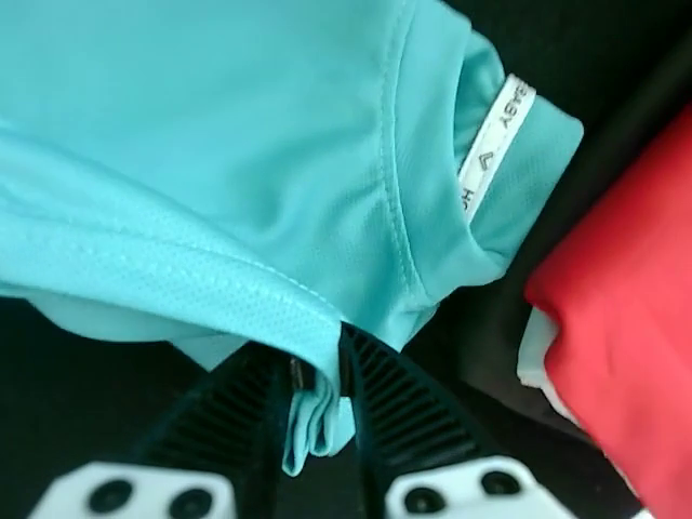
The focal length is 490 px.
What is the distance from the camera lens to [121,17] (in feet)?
0.437

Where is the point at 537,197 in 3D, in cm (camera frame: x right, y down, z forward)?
(5.6, -1.9, 15.2)

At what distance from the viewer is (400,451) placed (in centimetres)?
8.5

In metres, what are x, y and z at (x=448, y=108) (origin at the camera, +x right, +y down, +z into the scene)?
(0.026, -0.045, 0.144)

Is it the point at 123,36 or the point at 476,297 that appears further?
the point at 476,297

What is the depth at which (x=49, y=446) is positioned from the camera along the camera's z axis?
6.76 inches

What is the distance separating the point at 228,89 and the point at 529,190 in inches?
3.74

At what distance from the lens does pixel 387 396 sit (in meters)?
0.098

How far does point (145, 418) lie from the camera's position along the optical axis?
0.176 meters

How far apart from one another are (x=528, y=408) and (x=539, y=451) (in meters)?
0.055

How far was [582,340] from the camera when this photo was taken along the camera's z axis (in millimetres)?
116

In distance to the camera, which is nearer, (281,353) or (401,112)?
(281,353)

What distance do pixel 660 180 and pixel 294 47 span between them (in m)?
0.104

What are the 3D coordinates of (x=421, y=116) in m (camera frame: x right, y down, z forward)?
(0.019, -0.043, 0.145)

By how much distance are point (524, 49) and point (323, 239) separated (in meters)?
0.094

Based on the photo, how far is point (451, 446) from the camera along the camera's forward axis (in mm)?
86

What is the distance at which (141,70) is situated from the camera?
0.445 feet

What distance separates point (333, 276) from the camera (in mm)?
150

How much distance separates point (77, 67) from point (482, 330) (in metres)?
0.142

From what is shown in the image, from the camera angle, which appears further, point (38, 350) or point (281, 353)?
point (38, 350)

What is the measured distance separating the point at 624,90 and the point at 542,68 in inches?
1.26
